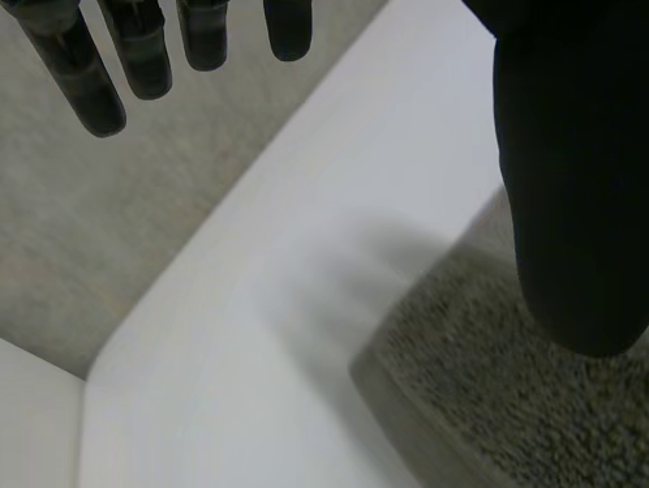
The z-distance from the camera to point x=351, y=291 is 29.8 cm.
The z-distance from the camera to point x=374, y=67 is 48.6 cm.
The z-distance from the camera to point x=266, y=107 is 55.1 cm.
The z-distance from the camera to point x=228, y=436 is 28.4 cm.
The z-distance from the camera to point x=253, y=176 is 53.4 cm.
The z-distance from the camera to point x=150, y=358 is 43.8 cm.
